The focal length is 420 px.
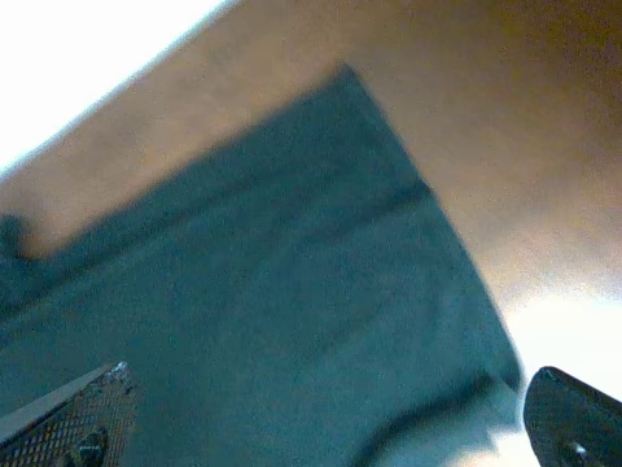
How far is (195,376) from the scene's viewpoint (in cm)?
48.0

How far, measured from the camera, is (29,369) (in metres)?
0.519

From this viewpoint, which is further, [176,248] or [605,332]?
[176,248]

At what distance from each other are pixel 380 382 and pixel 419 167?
0.770 feet

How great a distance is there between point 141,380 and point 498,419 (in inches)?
15.44

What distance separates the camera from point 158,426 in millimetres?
481

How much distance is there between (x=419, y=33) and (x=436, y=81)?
0.203 feet

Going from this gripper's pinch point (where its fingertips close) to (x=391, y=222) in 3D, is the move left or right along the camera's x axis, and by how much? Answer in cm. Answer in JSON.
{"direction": "right", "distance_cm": 8.5}

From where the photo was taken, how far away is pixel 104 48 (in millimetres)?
471

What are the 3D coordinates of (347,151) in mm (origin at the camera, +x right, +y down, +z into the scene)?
(42, -93, 476)

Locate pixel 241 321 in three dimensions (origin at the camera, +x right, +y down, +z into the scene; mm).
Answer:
(-77, 98, 477)

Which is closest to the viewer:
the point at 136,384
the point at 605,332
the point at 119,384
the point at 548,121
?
the point at 119,384

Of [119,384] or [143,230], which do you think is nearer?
[119,384]

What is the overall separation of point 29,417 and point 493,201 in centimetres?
44.9

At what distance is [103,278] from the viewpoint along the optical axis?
1.685 ft

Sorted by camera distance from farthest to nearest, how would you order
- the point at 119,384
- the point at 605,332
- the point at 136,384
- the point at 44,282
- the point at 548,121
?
1. the point at 44,282
2. the point at 136,384
3. the point at 548,121
4. the point at 605,332
5. the point at 119,384

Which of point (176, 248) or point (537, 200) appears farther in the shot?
point (176, 248)

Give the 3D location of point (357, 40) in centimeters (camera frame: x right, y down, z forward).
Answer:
(5.4, -22.6, 48.9)

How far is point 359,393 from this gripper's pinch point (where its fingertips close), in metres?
0.378

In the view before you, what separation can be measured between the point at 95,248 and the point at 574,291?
0.544m

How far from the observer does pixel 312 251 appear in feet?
1.546

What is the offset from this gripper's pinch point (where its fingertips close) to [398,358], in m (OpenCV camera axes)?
(0.089, 0.098, 0.346)

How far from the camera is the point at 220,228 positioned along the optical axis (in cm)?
49.3

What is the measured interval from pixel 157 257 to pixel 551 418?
479mm

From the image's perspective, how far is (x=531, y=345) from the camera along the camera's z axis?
1.378ft

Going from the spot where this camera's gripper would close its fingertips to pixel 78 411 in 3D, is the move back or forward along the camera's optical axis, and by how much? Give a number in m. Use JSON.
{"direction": "back", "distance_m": 0.018}

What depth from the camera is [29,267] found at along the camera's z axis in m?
0.534
